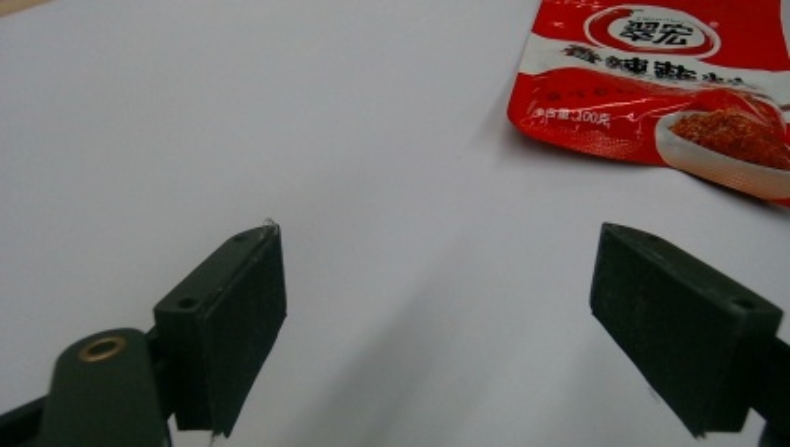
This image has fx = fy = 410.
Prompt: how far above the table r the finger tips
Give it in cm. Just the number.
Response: 5.5

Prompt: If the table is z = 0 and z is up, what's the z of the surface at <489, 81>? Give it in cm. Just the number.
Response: 0.0

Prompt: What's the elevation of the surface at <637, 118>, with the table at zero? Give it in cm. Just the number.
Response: 2.1

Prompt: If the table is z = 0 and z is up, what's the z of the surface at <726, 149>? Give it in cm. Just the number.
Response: 1.7

